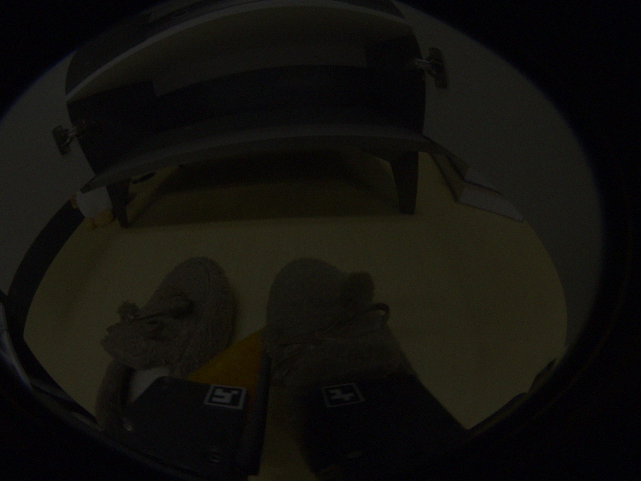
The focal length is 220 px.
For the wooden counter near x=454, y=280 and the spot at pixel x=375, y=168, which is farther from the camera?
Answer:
The spot at pixel x=375, y=168
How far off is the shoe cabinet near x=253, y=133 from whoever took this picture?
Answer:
19 centimeters
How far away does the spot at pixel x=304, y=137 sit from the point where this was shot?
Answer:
18 centimeters
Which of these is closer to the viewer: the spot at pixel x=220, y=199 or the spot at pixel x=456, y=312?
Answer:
The spot at pixel x=456, y=312
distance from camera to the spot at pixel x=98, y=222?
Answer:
25 centimeters
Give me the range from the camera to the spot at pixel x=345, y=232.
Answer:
26 centimeters
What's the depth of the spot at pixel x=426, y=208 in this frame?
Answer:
30 centimeters
